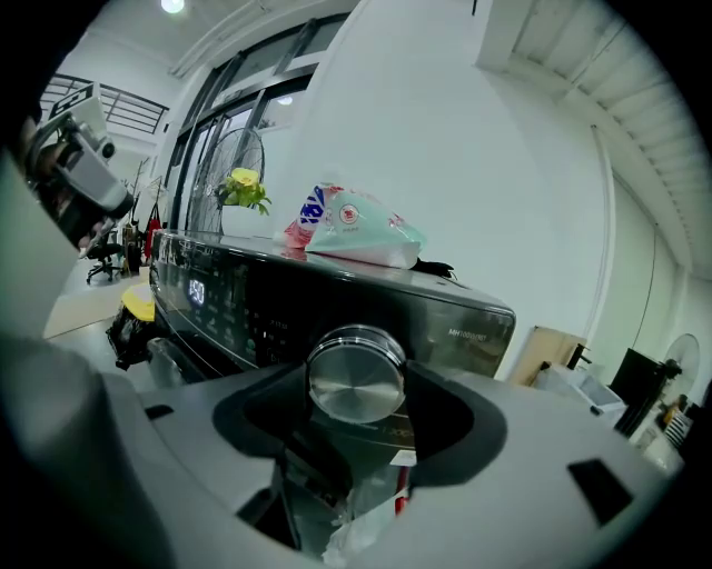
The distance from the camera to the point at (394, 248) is 218 millimeters.
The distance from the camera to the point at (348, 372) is 89 millimeters.
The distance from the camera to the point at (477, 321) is 94 millimeters.
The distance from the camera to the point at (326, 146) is 852 millimeters.
